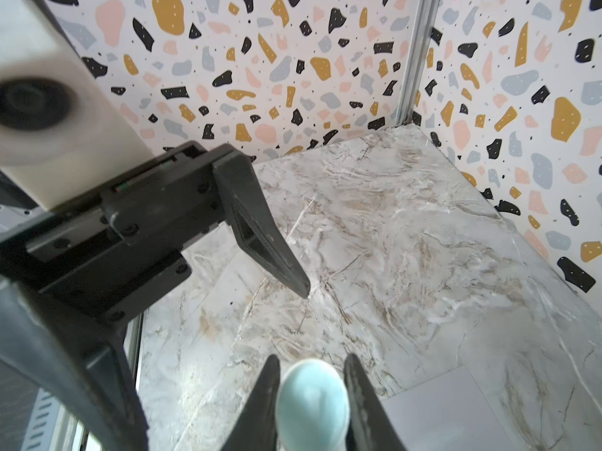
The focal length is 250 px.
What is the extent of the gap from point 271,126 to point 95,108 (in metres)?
0.64

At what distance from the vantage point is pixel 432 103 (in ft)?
2.11

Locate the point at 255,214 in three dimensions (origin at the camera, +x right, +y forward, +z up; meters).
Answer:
(-0.024, 0.134, 0.005)

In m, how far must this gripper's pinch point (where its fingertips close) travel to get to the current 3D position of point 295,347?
0.33

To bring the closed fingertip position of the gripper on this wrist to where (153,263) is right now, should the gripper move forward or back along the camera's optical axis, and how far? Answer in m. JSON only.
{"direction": "forward", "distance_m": 0.062}

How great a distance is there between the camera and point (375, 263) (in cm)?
46.8

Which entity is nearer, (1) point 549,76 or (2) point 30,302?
(2) point 30,302

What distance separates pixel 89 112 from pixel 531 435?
0.51 metres

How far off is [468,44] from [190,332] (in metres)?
0.74

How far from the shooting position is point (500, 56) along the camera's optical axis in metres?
0.45

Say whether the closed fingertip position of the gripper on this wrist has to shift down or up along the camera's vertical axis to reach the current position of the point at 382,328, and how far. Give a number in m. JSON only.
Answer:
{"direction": "down", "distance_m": 0.104}

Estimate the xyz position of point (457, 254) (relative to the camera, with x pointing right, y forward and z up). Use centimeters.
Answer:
(29.3, 46.2, -5.0)

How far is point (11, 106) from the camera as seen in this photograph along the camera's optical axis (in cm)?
7.2

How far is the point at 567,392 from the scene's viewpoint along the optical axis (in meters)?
0.33

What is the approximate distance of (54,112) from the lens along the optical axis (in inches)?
3.15

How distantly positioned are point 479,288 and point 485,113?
33.5 cm

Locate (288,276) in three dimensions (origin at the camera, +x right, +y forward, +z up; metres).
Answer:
(-0.007, 0.135, -0.025)

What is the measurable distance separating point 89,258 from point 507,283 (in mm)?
550

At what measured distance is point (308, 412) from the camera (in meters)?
0.07

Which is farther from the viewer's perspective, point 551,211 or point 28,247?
point 551,211

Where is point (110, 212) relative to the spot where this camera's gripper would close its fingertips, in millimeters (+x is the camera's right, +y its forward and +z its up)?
(-88, 23, 55)

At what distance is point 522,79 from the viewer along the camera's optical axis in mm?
422

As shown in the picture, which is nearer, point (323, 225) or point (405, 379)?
point (405, 379)

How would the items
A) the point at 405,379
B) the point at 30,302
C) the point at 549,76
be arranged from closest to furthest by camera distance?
1. the point at 30,302
2. the point at 405,379
3. the point at 549,76

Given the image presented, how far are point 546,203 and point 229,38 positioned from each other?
0.68 meters

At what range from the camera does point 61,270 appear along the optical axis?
126mm

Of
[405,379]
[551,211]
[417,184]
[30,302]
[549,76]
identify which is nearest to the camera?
[30,302]
